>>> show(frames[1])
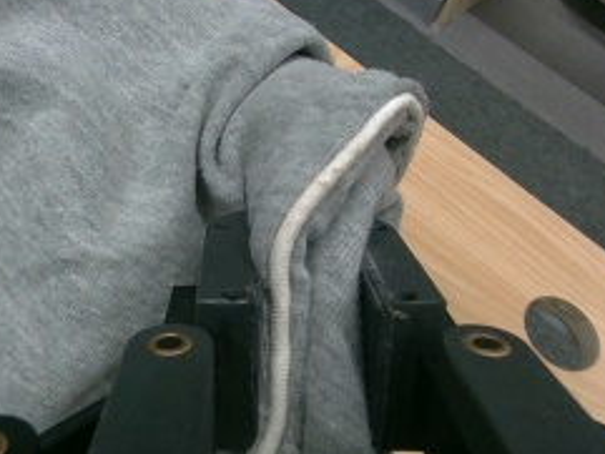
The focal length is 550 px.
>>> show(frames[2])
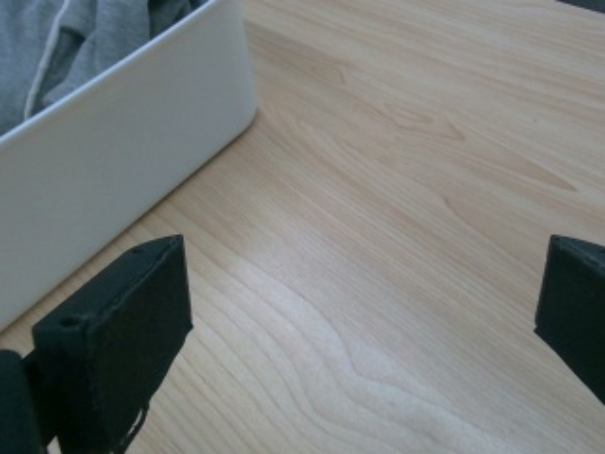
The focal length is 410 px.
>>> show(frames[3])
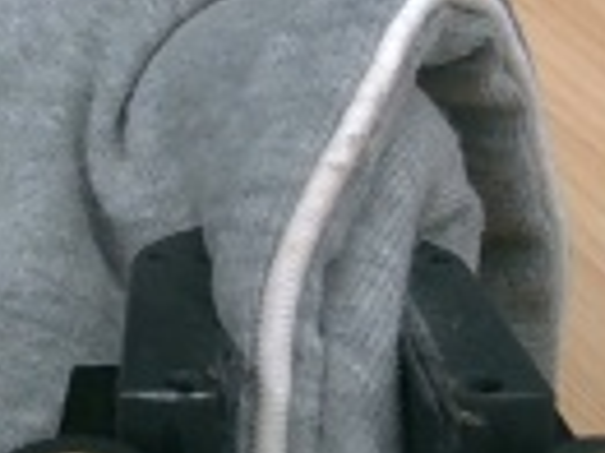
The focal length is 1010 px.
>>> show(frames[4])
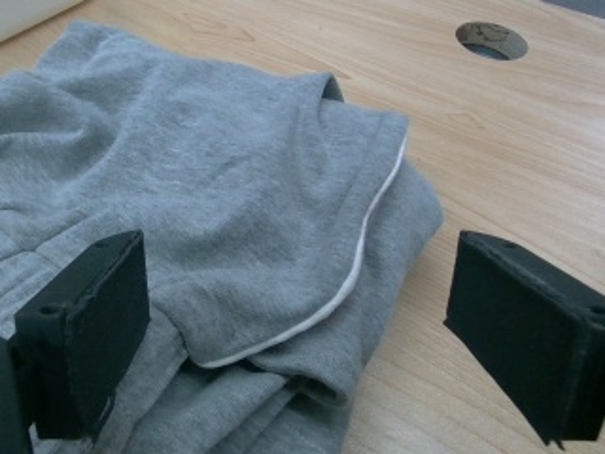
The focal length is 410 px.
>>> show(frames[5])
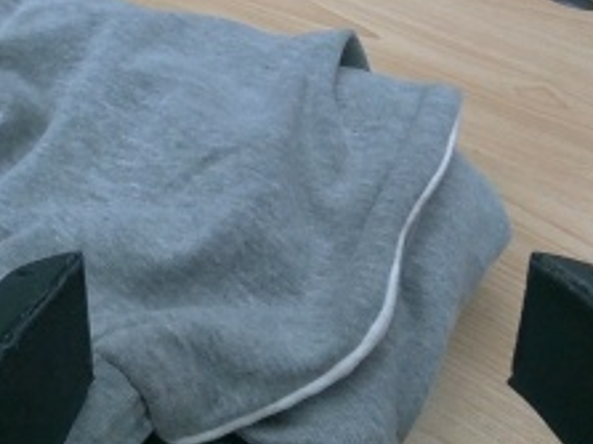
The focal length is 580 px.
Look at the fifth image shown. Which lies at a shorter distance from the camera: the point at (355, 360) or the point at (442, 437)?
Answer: the point at (355, 360)
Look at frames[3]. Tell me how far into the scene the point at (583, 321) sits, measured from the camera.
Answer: roughly 13.2 in
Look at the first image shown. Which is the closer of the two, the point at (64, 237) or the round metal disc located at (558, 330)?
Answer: the point at (64, 237)
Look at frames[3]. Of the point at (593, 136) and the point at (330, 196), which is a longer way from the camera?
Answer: the point at (593, 136)
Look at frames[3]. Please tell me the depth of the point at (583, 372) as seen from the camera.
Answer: roughly 12.8 in
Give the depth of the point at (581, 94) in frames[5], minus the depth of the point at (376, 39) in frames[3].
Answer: 6.4 in
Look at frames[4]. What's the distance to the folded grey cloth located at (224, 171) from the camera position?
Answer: roughly 5.7 in
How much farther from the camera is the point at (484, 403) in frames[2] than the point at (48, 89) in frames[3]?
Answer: 1.5 in
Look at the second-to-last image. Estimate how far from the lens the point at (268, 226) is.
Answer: roughly 5.3 in
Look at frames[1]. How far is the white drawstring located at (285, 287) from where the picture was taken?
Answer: roughly 3.2 in
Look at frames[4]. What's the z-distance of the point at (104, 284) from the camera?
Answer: roughly 2.7 in
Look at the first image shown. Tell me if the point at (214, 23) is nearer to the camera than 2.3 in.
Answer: nope
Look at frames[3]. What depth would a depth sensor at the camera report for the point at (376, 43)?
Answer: roughly 3.5 in
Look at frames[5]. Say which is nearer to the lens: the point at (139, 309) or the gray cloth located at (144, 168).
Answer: the point at (139, 309)
